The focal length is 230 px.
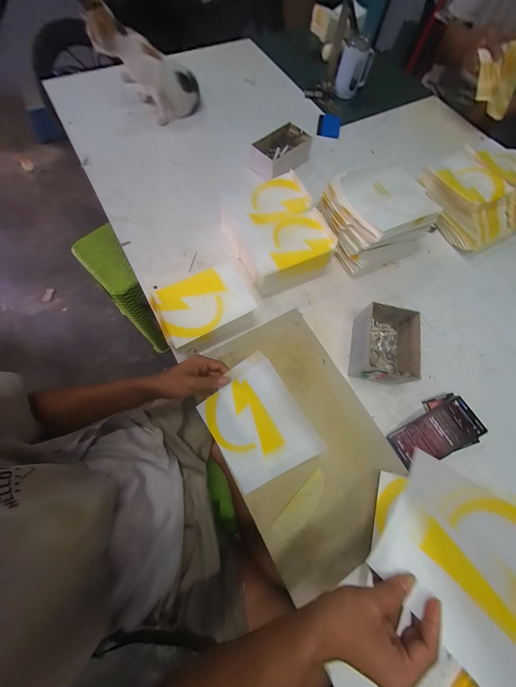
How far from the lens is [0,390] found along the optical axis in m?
0.308

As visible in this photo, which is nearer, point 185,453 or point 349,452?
point 349,452

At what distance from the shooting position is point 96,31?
0.576 metres

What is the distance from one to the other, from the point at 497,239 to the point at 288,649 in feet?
3.020

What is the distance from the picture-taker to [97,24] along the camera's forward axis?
0.558 m

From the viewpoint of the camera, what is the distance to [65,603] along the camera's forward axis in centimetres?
22.6

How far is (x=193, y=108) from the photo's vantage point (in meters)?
0.705

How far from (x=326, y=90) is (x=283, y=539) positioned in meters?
1.287

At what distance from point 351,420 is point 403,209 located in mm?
443

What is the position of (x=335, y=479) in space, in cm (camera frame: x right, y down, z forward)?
(13.9, 24.5, 40.6)

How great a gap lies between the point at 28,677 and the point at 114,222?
0.701m

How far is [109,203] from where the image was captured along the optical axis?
602 mm

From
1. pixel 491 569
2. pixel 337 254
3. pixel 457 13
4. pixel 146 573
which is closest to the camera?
pixel 491 569

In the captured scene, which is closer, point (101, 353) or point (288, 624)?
point (288, 624)

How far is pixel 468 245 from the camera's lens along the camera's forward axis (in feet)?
1.856

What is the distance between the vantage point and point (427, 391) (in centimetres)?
46.7

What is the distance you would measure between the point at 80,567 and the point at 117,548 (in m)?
0.135

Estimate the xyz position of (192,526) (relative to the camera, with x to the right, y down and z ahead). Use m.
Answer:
(-0.129, 0.361, 0.443)

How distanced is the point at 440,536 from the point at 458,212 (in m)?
0.672

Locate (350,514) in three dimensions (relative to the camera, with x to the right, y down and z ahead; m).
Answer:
(0.159, 0.295, 0.390)

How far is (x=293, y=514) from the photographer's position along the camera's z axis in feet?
1.269

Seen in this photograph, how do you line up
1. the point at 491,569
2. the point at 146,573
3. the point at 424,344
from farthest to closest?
the point at 424,344
the point at 146,573
the point at 491,569

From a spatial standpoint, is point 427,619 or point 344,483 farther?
point 344,483
